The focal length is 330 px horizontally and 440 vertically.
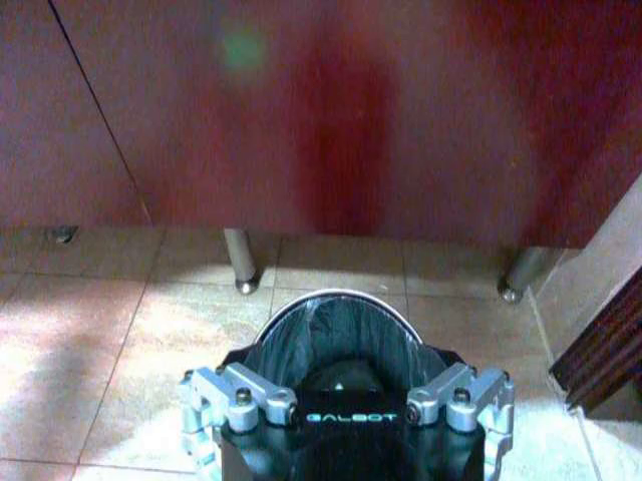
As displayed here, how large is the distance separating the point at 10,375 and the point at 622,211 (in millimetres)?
1100

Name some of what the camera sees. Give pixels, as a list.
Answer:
- trash bin (302, 335)

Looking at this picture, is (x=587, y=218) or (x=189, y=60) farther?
(x=587, y=218)

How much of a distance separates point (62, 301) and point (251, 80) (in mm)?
642

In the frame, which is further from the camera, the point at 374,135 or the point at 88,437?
the point at 88,437

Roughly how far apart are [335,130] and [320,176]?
65mm

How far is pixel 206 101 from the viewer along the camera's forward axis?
42.2 cm

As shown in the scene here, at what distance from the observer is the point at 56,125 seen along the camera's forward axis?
453mm

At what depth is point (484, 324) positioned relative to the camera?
66.9 centimetres

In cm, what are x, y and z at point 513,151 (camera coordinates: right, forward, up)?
(25.8, 44.2, 9.6)

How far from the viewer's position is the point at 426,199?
0.50m

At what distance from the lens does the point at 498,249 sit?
0.75 metres

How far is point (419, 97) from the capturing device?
1.323ft

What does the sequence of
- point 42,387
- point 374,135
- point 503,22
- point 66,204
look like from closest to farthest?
point 503,22
point 374,135
point 66,204
point 42,387

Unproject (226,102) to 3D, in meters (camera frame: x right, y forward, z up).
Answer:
(-0.127, 0.422, 0.140)

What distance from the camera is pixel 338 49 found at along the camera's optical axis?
0.37 meters

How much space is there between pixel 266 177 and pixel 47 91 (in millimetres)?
292

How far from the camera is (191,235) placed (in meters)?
0.82
